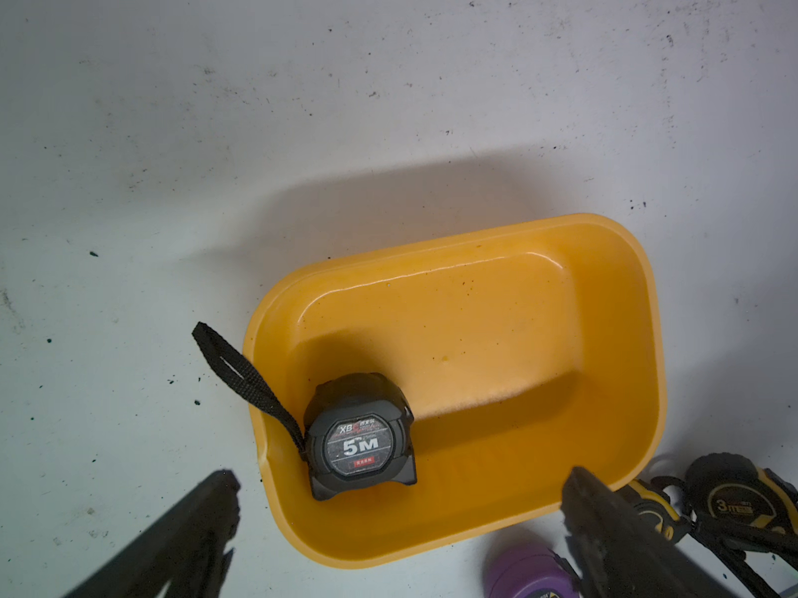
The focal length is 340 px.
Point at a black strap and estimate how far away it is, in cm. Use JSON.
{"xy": [228, 364], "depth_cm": 17.0}
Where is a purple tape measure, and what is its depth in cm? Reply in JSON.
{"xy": [527, 574], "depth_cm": 26.1}
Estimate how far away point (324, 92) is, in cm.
23.3
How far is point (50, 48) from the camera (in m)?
0.208
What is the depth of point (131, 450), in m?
0.228
